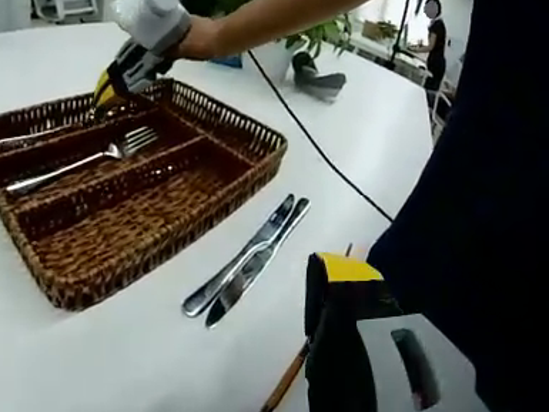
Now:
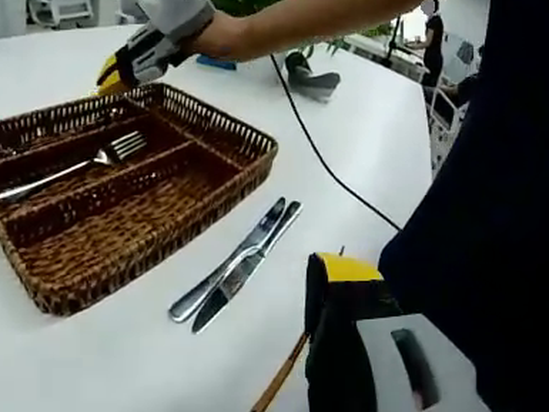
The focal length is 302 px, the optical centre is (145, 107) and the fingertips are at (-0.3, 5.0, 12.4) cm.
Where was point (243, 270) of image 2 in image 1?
[254, 266]
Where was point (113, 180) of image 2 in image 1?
[125, 173]
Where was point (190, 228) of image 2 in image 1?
[203, 222]
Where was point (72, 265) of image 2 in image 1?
[83, 259]
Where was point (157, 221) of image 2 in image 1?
[169, 215]
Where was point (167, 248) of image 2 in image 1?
[180, 242]
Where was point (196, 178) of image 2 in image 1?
[207, 173]
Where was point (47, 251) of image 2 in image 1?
[58, 245]
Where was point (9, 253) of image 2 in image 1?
[21, 245]
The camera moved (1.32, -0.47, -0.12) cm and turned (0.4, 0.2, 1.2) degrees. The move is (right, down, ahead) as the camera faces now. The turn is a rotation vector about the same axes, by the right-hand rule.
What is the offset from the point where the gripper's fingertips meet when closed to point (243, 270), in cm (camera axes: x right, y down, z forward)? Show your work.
Same point in image 1: (254, 266)
Lens distortion: too large to triangulate
Depth ≈ 25.1 cm
Right of the camera ≈ 9.5 cm
Down from the camera ≈ 15.9 cm
From the fingertips = (right, down, depth) - fingertips = (9.5, 15.9, 25.1) - (-0.3, 5.0, 12.4) = (9.8, 10.9, 12.7) cm
If I closed now, would that point be between the fingertips? no
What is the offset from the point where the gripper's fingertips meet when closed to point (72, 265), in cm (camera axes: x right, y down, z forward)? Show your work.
Same point in image 1: (83, 259)
Lens distortion: too large to triangulate
Depth ≈ 23.6 cm
Right of the camera ≈ -6.5 cm
Down from the camera ≈ 14.1 cm
From the fingertips = (right, down, depth) - fingertips = (-6.5, 14.1, 23.6) - (-0.3, 5.0, 12.4) = (-6.2, 9.1, 11.2) cm
If I closed now, would that point be between the fingertips? no
